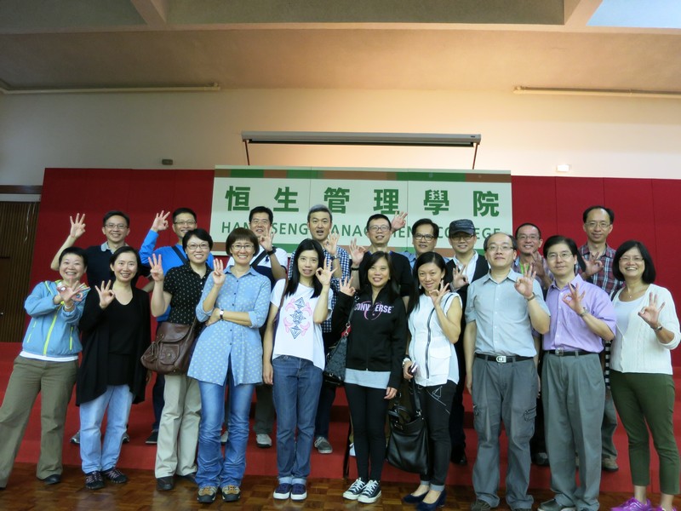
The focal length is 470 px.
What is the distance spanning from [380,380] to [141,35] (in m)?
5.15

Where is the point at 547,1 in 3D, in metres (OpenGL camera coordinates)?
(2.09, 2.56, -4.77)

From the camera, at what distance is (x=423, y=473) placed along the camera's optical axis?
246 cm

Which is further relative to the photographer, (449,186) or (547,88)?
(547,88)

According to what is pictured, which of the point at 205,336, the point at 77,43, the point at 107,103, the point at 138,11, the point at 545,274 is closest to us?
the point at 205,336

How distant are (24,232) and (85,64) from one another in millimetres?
2525

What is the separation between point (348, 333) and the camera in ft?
8.55

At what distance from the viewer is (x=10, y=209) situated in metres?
6.78

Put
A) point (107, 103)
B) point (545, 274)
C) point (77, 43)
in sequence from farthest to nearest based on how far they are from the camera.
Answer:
point (107, 103) → point (77, 43) → point (545, 274)

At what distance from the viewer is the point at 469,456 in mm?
2938

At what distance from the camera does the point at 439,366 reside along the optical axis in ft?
8.05

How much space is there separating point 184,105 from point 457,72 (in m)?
3.85

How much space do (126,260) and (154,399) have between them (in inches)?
37.7

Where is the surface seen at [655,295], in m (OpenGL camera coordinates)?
(1.60, -0.21, -2.41)

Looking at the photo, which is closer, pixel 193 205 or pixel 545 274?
pixel 545 274

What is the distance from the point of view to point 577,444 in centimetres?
239

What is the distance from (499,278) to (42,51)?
6.38m

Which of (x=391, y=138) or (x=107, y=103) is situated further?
(x=107, y=103)

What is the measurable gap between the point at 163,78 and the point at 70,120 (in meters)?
1.57

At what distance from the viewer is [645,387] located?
236 cm

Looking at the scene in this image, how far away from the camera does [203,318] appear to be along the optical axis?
2533 millimetres

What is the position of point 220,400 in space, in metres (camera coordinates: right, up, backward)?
(-0.63, -0.76, -2.49)

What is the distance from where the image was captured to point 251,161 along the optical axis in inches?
265
